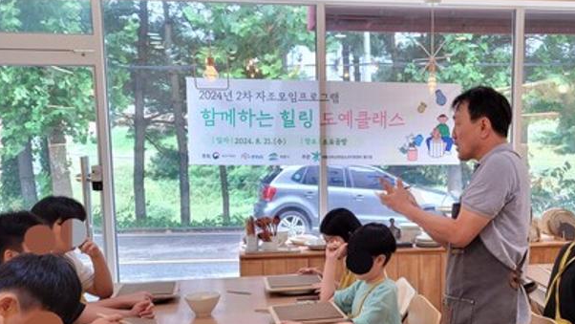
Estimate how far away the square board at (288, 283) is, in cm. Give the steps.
Edge pixels: (264, 283), (320, 283)
Actual size: about 23.8 cm
Apparent size = 320 - 264 = 56 px
Focal length: about 620 px
Distance = focal length * actual size / apparent size = 620 * 23.8 / 56 = 263.5 cm
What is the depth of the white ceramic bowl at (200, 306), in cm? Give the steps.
Edge pixels: (184, 298), (220, 298)
Actual size: about 12.9 cm
Apparent size = 220 - 184 = 36 px
Distance = focal length * actual size / apparent size = 620 * 12.9 / 36 = 222.2 cm
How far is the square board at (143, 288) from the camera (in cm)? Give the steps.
Edge pixels: (115, 290), (179, 290)
Actual size: about 26.6 cm
Apparent size = 179 - 115 = 64 px
Distance = focal length * actual size / apparent size = 620 * 26.6 / 64 = 257.7 cm
